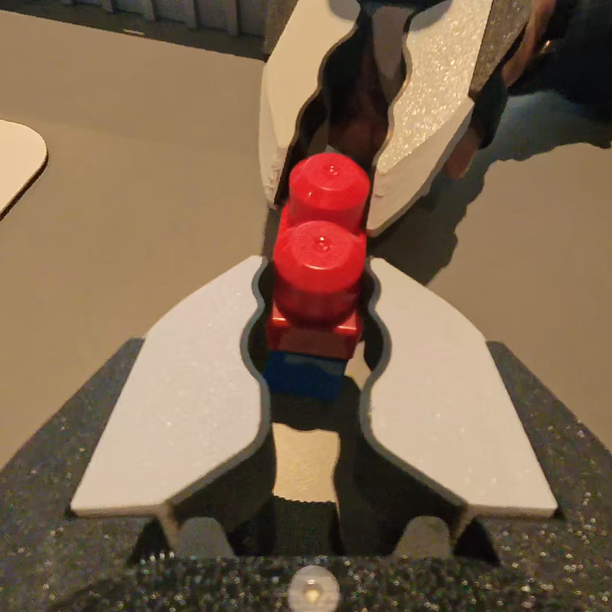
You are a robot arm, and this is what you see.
Of the two, the spot at (183, 604) and the spot at (452, 13), the farther is the spot at (452, 13).
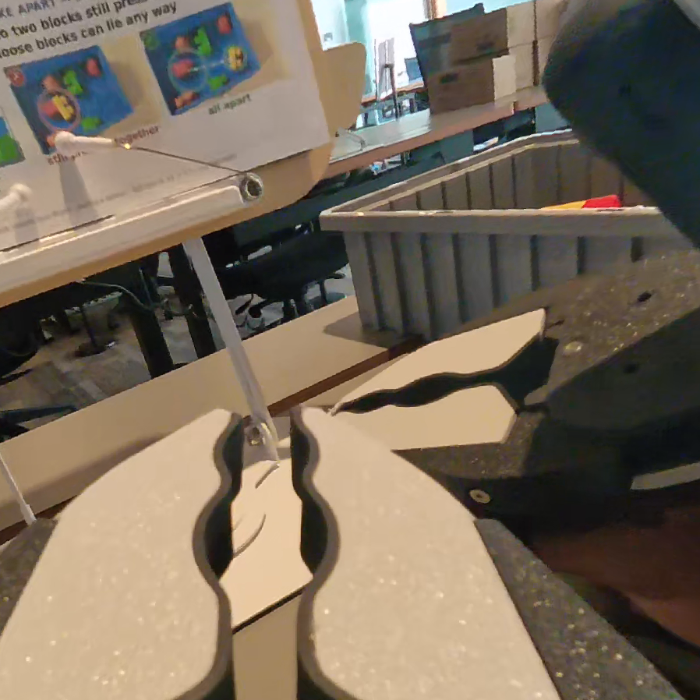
Of the two, the spot at (573, 686) and the spot at (135, 426), the farther is the spot at (135, 426).
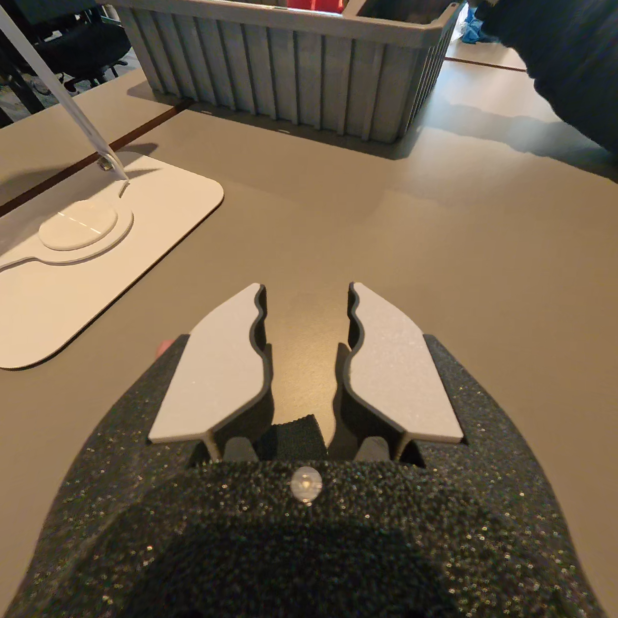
Of the two, the spot at (209, 117) and the spot at (524, 346), the farther is the spot at (209, 117).
